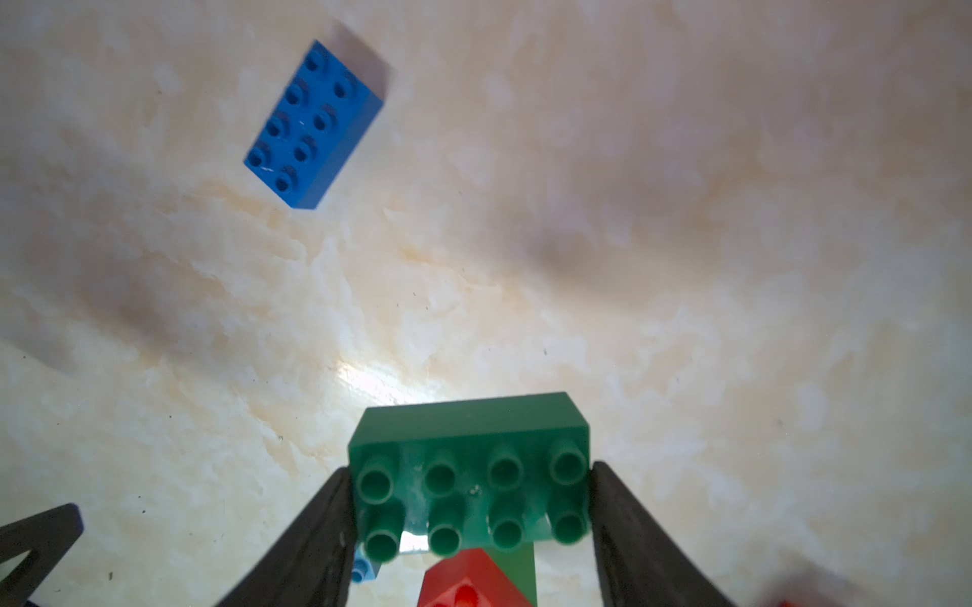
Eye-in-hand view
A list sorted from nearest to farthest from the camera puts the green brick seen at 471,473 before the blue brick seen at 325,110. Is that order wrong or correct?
correct
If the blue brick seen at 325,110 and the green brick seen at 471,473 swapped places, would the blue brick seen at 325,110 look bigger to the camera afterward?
yes
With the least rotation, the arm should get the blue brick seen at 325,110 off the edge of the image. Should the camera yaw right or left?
right
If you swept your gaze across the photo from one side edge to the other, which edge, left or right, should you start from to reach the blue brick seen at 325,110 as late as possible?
right
